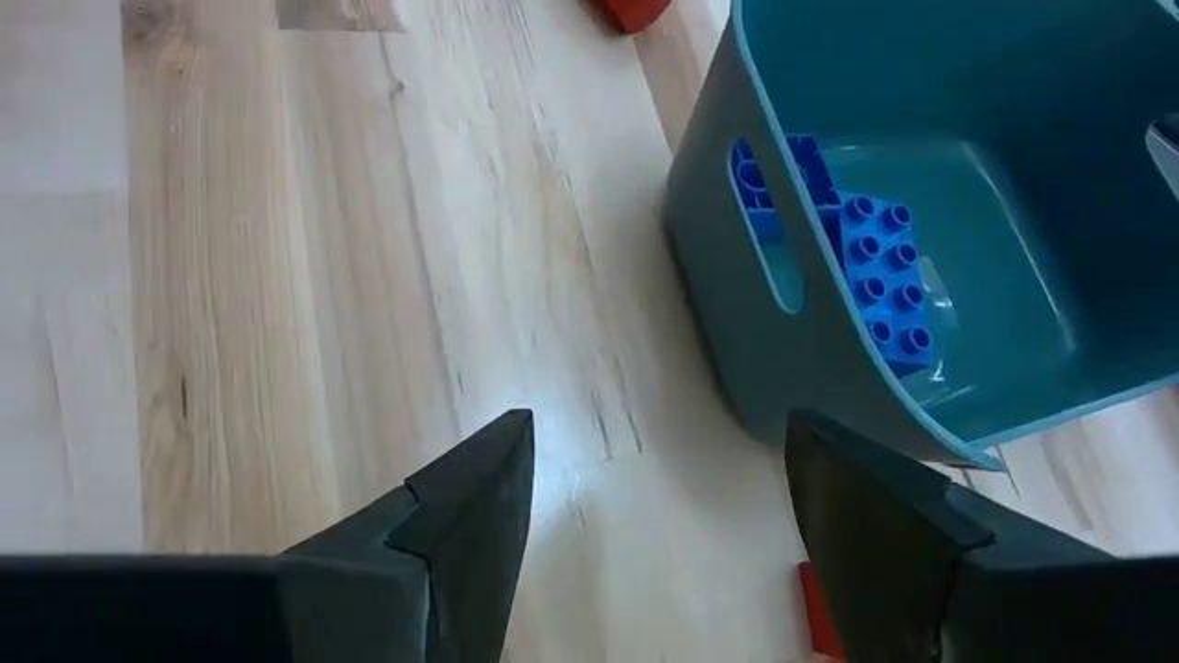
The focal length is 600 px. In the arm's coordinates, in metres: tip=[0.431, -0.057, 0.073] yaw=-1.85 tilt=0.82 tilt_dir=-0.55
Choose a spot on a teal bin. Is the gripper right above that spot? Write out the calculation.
Teal bin: pixel (980, 107)
Going straight down, the gripper lands at: (563, 501)
Gap right in the picture ≈ 0.175 m
Gap up in the picture ≈ 0.169 m
Picture right, in the arm's axes = (cos(yaw), sin(yaw)) = (cos(-1.85), sin(-1.85)) = (-0.276, -0.961)
Picture up, in the arm's axes = (-sin(yaw), cos(yaw)) = (0.961, -0.276)
Move = gap right × picture right + gap up × picture up = 0.175 × (-0.276, -0.961) + 0.169 × (0.961, -0.276) = (0.114, -0.215) m
Target = tip + move = (0.431, -0.057) + (0.114, -0.215) = (0.545, -0.272) m
Distance to move = √(0.114² + (-0.215)²) = 0.243 m
Lined up (within 0.02 m)? 0.243 ≥ 0.02, so no
